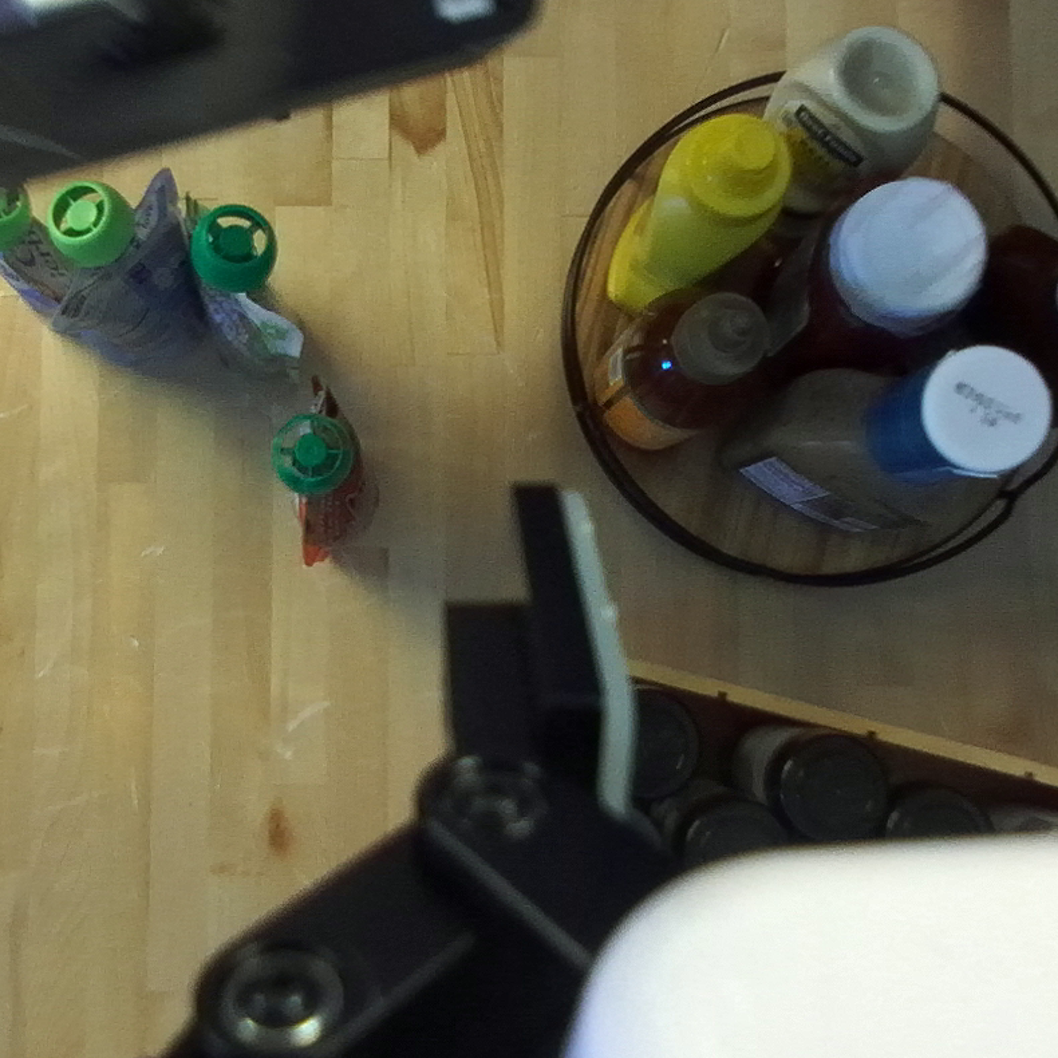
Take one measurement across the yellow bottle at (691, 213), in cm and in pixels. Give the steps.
Real size: about 4.1 cm
Endpoints: (657, 192), (746, 247)
Size in the image = sqrt((746 - 657)^2 + (247 - 192)^2) = 105 px
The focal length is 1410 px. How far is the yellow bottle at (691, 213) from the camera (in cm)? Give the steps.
Depth = focal length * real size / size in the image = 1410 * 4.1 / 105 = 55.1 cm
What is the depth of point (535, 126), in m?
0.70
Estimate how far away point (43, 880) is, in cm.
66.6
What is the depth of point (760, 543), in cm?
66.2
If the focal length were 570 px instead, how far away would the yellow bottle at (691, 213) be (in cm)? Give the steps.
Depth = focal length * real size / size in the image = 570 * 4.1 / 105 = 22.3 cm
